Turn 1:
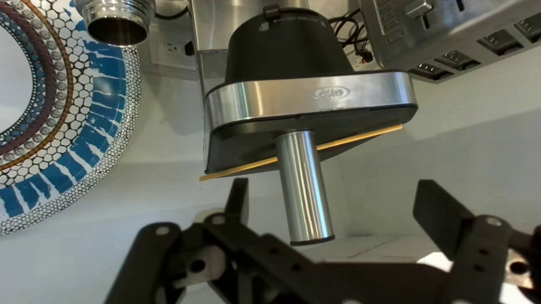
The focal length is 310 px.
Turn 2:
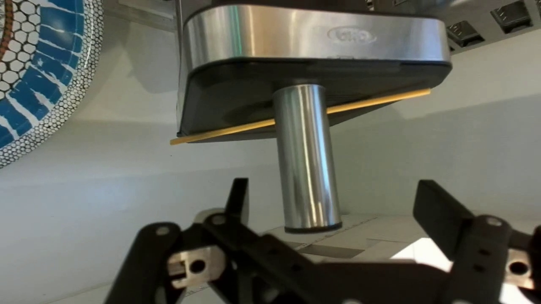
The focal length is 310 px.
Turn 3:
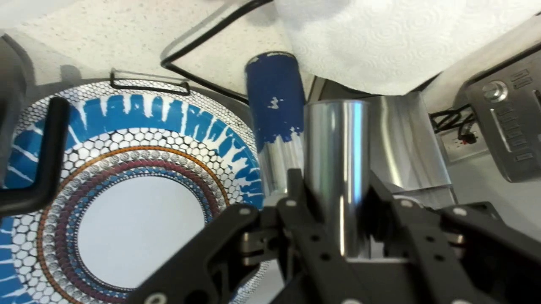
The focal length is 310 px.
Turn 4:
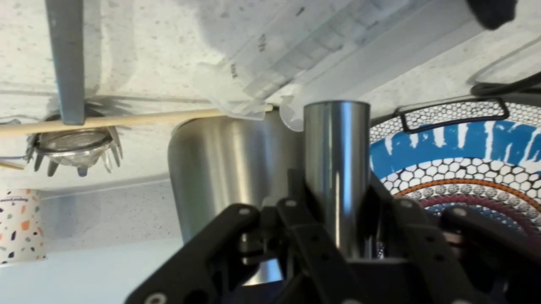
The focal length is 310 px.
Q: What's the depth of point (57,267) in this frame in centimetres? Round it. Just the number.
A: 57
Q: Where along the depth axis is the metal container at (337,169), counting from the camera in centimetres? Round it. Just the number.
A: 13
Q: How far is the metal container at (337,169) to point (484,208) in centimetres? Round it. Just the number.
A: 31
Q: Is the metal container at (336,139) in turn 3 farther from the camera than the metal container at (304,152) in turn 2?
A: nope
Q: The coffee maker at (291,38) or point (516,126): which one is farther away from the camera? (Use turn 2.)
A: point (516,126)
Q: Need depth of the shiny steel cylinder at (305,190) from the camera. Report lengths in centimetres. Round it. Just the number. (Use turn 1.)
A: 22
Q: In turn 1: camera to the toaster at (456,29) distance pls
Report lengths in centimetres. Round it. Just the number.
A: 44
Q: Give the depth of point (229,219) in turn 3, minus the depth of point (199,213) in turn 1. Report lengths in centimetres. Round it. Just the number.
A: -50
